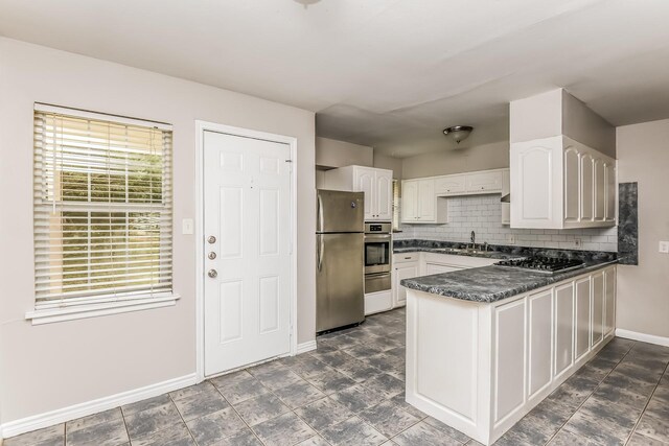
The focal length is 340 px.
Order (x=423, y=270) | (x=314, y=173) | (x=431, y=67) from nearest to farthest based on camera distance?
(x=431, y=67) < (x=314, y=173) < (x=423, y=270)

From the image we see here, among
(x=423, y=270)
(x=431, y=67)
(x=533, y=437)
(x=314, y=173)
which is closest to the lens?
(x=533, y=437)

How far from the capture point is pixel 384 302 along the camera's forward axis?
4.85 meters

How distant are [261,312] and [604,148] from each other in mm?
4000

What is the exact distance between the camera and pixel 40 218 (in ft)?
7.29

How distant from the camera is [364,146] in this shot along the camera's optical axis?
5238 millimetres

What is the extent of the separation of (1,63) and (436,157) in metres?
5.19

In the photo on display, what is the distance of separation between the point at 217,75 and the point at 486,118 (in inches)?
108

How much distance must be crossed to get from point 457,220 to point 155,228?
4471 mm

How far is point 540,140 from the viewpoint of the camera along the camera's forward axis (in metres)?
2.96

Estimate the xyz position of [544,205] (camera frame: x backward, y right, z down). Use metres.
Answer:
(-2.96, 1.82, -0.15)

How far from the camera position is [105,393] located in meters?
2.41

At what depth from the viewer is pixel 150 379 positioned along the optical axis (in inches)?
102

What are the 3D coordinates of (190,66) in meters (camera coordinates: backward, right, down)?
(-2.50, -1.05, -1.15)

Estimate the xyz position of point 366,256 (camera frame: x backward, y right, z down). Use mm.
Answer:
(-4586, 428, 449)

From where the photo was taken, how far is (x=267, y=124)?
3.20 meters

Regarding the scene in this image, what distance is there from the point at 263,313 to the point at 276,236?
2.41 feet

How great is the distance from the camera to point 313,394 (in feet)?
8.55

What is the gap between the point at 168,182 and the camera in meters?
2.69

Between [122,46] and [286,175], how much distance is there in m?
1.60

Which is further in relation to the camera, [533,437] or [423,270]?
[423,270]

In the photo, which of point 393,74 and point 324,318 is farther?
point 324,318

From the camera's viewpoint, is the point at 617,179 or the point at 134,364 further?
the point at 617,179
